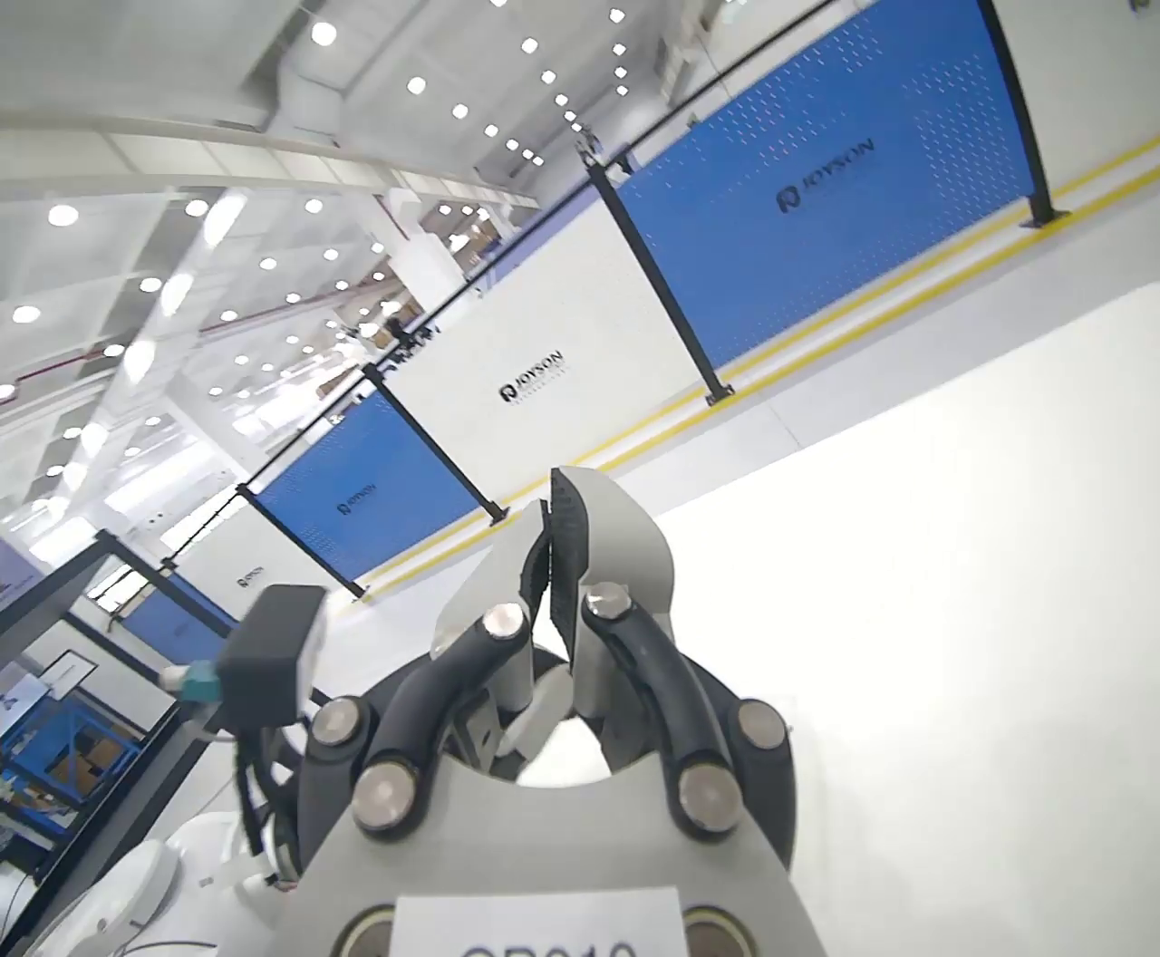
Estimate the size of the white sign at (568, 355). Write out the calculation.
True size ≈ 122.0 cm
Opposite edges: (448, 454), (651, 288)
Size in the image = √((651 - 448)² + (454 - 288)²) = 262 px
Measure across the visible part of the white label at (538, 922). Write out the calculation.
True size ≈ 3.2 cm
Opposite edges: (394, 922), (682, 922)
Size in the image = 682 - 394 = 288 px
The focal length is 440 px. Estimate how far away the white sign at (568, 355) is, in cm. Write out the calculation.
Distance = focal length · true size / size in the image = 440 · 122.0 / 262 = 204.9 cm
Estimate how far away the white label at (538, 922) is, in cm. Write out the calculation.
Distance = focal length · true size / size in the image = 440 · 3.2 / 288 = 4.9 cm
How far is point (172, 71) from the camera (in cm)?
220.8
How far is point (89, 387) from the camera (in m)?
3.622
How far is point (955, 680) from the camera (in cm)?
27.5
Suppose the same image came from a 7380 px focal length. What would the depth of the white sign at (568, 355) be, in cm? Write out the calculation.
Distance = focal length · true size / size in the image = 7380 · 122.0 / 262 = 3436.5 cm
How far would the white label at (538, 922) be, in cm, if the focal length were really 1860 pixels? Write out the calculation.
Distance = focal length · true size / size in the image = 1860 · 3.2 / 288 = 20.7 cm
